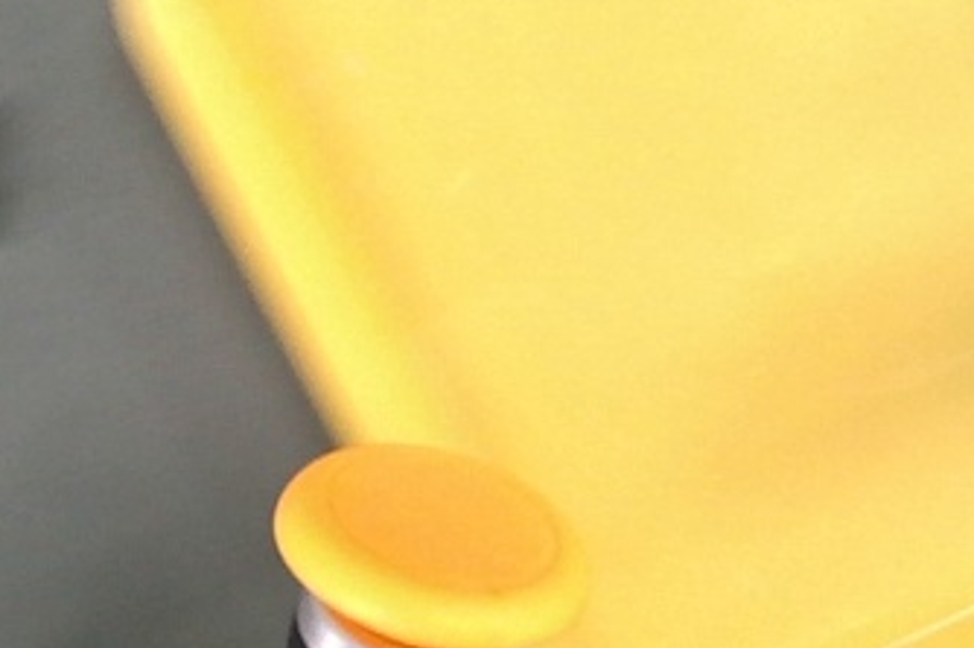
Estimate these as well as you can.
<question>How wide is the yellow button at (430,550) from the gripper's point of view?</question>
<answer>0.038 meters</answer>
